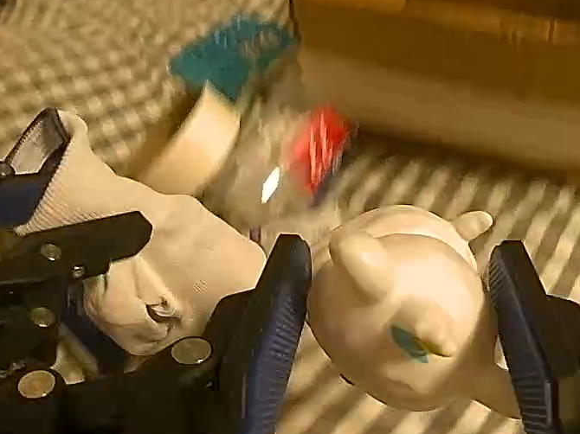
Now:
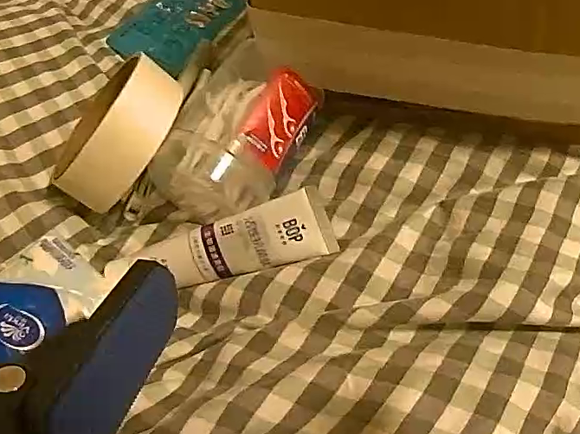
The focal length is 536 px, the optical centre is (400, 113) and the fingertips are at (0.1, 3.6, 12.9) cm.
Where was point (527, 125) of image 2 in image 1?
[527, 162]
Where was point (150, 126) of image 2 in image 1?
[212, 147]
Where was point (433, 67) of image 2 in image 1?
[450, 110]
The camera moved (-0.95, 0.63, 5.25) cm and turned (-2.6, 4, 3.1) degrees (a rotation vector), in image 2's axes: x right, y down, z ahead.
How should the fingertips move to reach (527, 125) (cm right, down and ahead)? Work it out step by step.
Same point in image 1: (527, 162)
Lens distortion: small
Without the rotation = (527, 162) rotated by (2.6, -4, -3.1) degrees = (490, 131)
Shift in x = 490 - 527 = -37 px
Pixels from centre = 490 - 400 = 90 px
Depth = (focal length × move right - pixels from centre × move ahead) / shift = (536 × (-0.95) - 90 × 5.25) / (-37) = (-509.2 - 472.5) / (-37) = -981.7 / (-37) = 26.5 cm
Right of the camera = (x - centre x) × depth / focal length = (527 - 400) × 26.5 / 536 = 6.3 cm
Down from the camera = (y - centre y) × depth / focal length = (125 - 113) × 26.5 / 536 = 0.6 cm
Offset = (right, down, depth) - fingertips = (6.3, 0.6, 26.5) - (0.1, 3.6, 12.9) = (6.2, -3.0, 13.6) cm
Would the fingertips close on that exact spot? no
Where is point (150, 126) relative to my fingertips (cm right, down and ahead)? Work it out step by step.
Same point in image 1: (212, 147)
Lens distortion: too large to triangulate
Estimated depth ≈ 23.2 cm
Right of the camera ≈ -11.8 cm
Down from the camera ≈ 0.6 cm
Offset = (right, down, depth) - fingertips = (-11.8, 0.6, 23.2) - (0.1, 3.6, 12.9) = (-11.9, -3.0, 10.3) cm
Would the fingertips close on that exact spot? no
